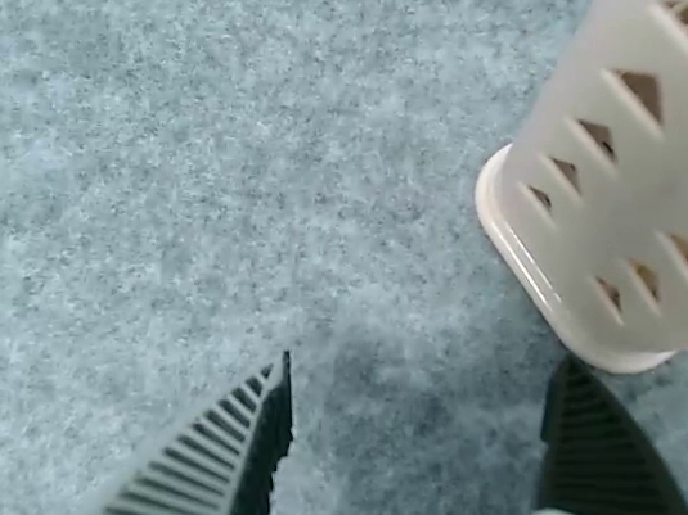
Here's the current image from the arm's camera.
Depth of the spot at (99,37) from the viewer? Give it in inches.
6.4
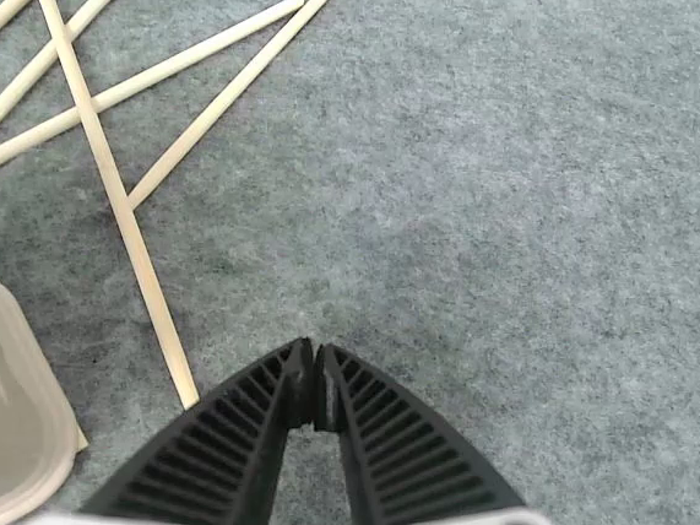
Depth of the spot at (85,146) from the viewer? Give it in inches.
7.9
